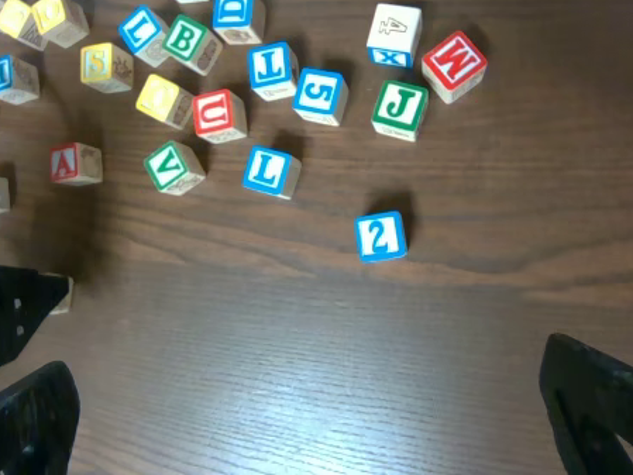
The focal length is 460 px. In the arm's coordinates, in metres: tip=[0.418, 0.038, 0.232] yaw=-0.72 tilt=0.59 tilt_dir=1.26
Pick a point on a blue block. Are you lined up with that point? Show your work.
Blue block: pixel (377, 227)
Going straight down, the gripper lands at: (384, 304)
Offset right in the image ~ 0.000 m
Offset up in the image ~ 0.052 m
Image right, in the arm's axes = (cos(yaw), sin(yaw)) = (cos(-0.72), sin(-0.72)) = (0.752, -0.659)
Image up, in the arm's axes = (-sin(yaw), cos(yaw)) = (0.659, 0.752)
Move = offset right * image right + offset up * image up = 0.000 * (0.752, -0.659) + 0.052 * (0.659, 0.752) = (0.034, 0.039) m
New position = tip + move = (0.418, 0.038) + (0.034, 0.039) = (0.452, 0.077) m
Distance to move = sqrt(0.034**2 + 0.039**2) = 0.052 m
Lined up (within 0.02 m)? 0.052 >= 0.02, so no
